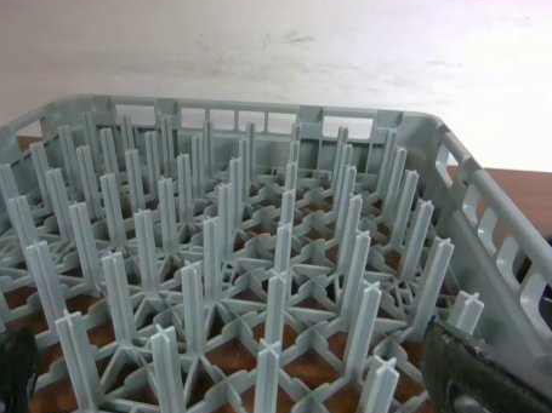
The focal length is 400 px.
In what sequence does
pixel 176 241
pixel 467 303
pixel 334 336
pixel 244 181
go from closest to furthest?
pixel 467 303, pixel 334 336, pixel 176 241, pixel 244 181

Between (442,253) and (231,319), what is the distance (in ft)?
0.517

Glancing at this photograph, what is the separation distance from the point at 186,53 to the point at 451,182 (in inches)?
15.50

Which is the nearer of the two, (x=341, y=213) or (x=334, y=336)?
(x=334, y=336)

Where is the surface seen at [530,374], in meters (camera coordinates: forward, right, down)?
(0.071, 0.043, 0.029)

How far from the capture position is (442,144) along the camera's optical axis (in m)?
0.455

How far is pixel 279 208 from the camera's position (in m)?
0.444

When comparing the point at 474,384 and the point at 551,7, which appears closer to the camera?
the point at 474,384

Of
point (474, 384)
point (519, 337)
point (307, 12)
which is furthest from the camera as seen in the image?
point (307, 12)

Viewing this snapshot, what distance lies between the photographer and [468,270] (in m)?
0.342

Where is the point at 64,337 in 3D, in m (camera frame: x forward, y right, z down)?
(0.198, -0.112, 0.070)

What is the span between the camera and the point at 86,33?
55.8 cm

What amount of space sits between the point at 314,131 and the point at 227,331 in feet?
1.006

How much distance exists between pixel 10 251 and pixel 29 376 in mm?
336

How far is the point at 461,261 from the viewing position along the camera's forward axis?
35.6 cm

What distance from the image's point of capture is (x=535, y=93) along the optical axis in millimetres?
559

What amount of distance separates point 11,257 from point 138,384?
19.9cm

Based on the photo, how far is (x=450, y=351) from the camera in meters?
0.088

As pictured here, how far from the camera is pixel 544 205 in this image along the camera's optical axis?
52.5cm

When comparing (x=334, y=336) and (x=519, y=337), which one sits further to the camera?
(x=334, y=336)

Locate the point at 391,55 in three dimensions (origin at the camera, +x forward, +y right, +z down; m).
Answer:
(0.547, 0.153, -0.204)

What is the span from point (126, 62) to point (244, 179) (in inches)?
11.19

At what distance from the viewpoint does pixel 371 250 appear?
1.279 ft
